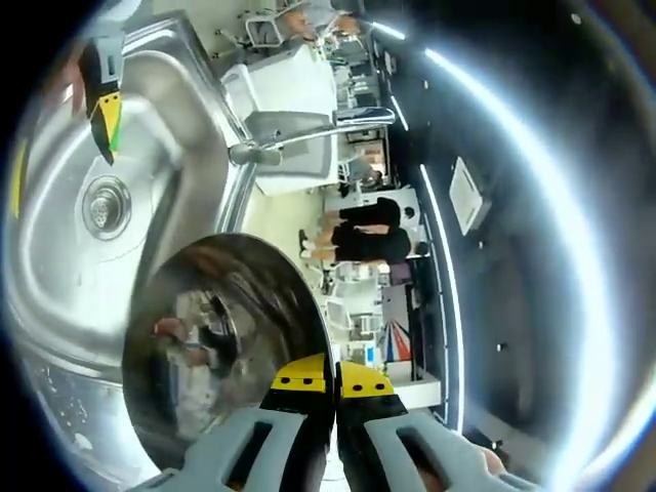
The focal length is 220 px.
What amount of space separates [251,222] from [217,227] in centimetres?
163.1

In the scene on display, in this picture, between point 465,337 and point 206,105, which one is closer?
point 206,105

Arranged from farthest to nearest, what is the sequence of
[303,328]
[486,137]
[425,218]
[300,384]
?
[425,218] > [486,137] > [303,328] > [300,384]

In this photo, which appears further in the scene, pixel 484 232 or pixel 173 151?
pixel 484 232

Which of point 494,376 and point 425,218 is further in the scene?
point 425,218

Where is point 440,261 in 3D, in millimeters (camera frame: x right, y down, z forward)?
(2136, 194, 4156)

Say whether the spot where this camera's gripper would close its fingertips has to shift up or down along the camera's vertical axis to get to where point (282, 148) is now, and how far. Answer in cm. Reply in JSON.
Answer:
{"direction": "up", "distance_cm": 26.0}

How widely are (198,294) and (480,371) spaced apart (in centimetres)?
390.2

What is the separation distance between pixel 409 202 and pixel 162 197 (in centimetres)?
470.0

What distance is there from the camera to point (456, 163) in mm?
2812

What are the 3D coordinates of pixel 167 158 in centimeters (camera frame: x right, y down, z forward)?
(-34.6, -19.2, 30.9)

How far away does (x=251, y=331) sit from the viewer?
161 millimetres

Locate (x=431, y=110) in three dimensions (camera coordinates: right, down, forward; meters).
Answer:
(1.700, -2.589, 3.050)

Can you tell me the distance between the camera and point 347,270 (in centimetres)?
289.8

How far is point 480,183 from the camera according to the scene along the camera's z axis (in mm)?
2330

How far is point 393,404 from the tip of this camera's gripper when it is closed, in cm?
6.5

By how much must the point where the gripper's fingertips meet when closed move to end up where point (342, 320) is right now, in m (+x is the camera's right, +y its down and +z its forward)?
(0.047, 0.665, 2.102)

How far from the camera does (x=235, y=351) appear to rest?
0.524ft

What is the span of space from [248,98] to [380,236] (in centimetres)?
220.2

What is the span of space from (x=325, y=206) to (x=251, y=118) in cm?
346.1

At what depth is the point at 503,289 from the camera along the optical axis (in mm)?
2134

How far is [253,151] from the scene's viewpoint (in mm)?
335

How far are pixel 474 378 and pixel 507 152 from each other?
3.474 metres

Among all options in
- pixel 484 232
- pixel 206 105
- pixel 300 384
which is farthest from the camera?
pixel 484 232

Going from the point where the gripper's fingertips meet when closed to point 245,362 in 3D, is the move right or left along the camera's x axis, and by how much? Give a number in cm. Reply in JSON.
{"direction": "left", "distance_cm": 9.0}

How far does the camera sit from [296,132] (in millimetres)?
353

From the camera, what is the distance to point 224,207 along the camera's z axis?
0.355m
